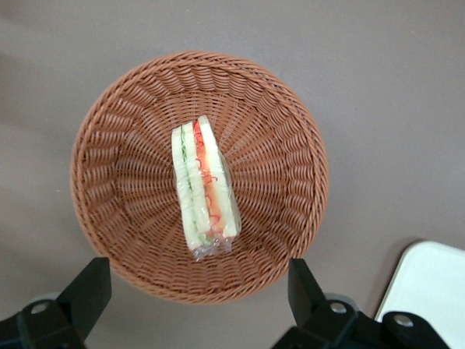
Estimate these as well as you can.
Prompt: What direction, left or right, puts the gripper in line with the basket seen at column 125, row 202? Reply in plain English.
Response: The answer is left.

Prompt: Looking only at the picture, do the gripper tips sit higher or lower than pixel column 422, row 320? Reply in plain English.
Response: In the picture, the gripper tips appear higher than pixel column 422, row 320.

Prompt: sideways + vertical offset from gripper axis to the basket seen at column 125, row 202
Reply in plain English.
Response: It's 11.4cm to the left and 3.3cm down.

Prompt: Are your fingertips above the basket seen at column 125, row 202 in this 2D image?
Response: No.

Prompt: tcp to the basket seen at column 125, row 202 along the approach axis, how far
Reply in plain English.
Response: It's 22.5cm.

